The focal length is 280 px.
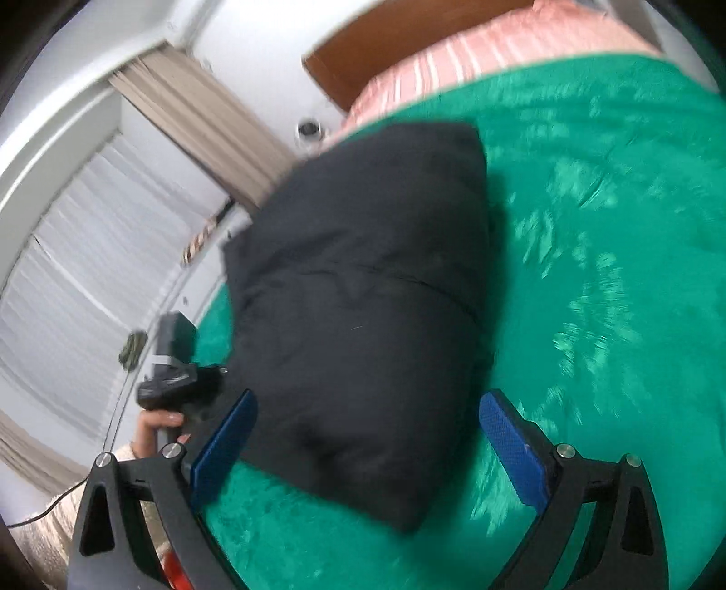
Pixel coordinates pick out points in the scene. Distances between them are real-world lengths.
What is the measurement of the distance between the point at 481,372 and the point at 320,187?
0.182m

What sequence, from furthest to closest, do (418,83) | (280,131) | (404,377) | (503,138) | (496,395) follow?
(280,131), (418,83), (503,138), (404,377), (496,395)

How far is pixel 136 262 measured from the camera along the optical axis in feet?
5.924

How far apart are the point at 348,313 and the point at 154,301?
2.629 metres

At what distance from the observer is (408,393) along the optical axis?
0.418 feet

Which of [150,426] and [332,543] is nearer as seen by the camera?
[332,543]

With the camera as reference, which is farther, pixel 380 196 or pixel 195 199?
pixel 195 199

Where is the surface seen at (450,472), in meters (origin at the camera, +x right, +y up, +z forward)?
(0.050, -0.097, 0.143)

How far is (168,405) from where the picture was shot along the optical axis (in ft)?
0.789

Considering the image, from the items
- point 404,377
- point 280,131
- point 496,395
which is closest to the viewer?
point 496,395

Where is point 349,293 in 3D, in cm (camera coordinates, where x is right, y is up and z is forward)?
(-0.9, 1.0, 15.5)

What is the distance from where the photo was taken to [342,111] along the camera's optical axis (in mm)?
1598

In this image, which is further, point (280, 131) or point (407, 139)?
point (280, 131)

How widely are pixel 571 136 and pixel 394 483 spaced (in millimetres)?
385

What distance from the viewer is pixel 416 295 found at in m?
0.143

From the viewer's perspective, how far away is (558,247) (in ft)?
0.566

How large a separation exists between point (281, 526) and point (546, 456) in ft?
0.779

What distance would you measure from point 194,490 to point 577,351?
189 millimetres

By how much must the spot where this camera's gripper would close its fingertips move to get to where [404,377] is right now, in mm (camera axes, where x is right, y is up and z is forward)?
(17, 5, 1)

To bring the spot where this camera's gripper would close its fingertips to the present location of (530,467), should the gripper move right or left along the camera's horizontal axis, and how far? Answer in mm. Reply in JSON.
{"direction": "right", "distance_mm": 49}

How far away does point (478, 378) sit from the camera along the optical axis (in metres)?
0.167

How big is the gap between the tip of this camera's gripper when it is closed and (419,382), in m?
0.025

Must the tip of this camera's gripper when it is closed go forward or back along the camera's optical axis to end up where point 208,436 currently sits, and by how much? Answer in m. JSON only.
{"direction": "back", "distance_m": 0.055}

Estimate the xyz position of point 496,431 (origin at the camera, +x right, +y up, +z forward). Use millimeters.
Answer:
(50, -46, 92)

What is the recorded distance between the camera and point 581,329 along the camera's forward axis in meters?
0.134

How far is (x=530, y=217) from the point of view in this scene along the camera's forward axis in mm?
206

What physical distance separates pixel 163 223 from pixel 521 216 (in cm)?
276.7
